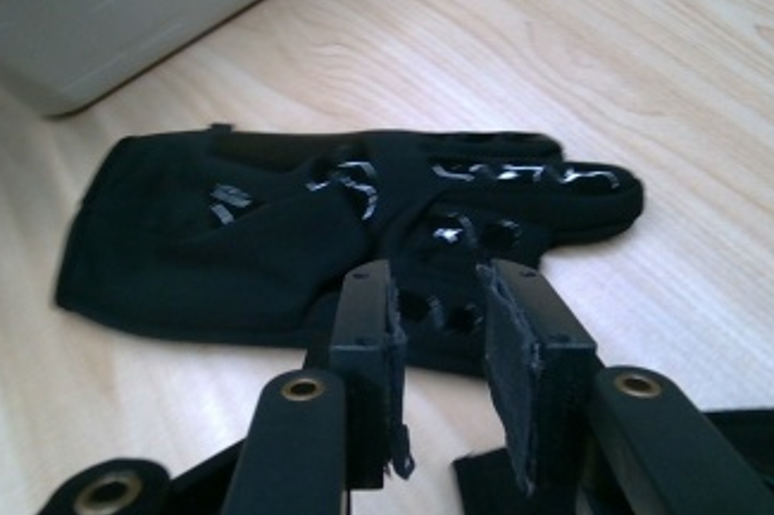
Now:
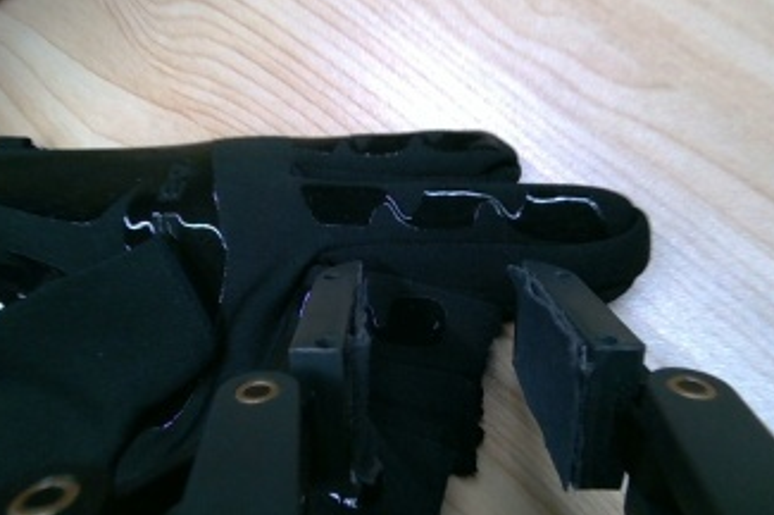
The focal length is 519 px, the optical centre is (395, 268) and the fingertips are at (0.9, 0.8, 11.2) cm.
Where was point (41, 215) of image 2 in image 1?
[253, 168]
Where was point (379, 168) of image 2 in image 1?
[476, 149]
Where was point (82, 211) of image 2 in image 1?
[280, 166]
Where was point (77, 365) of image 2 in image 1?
[278, 255]
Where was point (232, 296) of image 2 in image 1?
[379, 220]
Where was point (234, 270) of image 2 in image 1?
[383, 203]
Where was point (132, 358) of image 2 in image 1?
[314, 252]
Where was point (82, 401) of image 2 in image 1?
[281, 276]
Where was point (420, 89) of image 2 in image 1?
[498, 108]
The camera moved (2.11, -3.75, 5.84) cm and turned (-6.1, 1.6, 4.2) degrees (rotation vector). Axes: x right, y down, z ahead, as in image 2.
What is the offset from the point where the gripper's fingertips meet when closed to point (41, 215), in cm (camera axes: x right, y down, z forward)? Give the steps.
In image 1: (253, 168)
Lens distortion: small
With the camera's turn undone = (253, 168) rotated by (6.1, -1.6, -4.2) degrees = (224, 120)
Disparity in x = 224 - 41 = 183 px
Pixels from centre = 224 - 395 = -171 px
Depth = (focal length · move right - pixels from centre · move ahead) / disparity = (519 · 2.11 - (-171) · 5.84) / 183 = (1095.09 - (-998.64)) / 183 = 2093.73 / 183 = 11.4 cm
Right of the camera = (x - centre x) · depth / focal length = (41 - 395) · 11.4 / 519 = -7.8 cm
Down from the camera = (y - centre y) · depth / focal length = (215 - 268) · 11.4 / 519 = -1.2 cm
Offset = (right, down, depth) - fingertips = (-7.8, -1.2, 11.4) - (0.9, 0.8, 11.2) = (-8.7, -2.0, 0.2) cm
Between the fingers? no
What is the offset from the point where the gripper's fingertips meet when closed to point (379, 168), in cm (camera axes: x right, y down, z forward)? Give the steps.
In image 1: (476, 149)
Lens distortion: small
With the camera's turn undone = (476, 149) rotated by (6.1, -1.6, -4.2) degrees = (452, 84)
Disparity in y = 84 - 168 = -84 px
Pixels from centre = 84 - 268 = -184 px
Depth = (focal length · move down - pixels from centre · move ahead) / disparity = (519 · (-3.75) - (-184) · 5.84) / (-84) = (-1946.25 - (-1074.56)) / (-84) = -871.69 / (-84) = 10.4 cm
Right of the camera = (x - centre x) · depth / focal length = (379 - 395) · 10.4 / 519 = -0.3 cm
Down from the camera = (y - centre y) · depth / focal length = (168 - 268) · 10.4 / 519 = -2.0 cm
Offset = (right, down, depth) - fingertips = (-0.3, -2.0, 10.4) - (0.9, 0.8, 11.2) = (-1.2, -2.8, -0.8) cm
Between the fingers? no
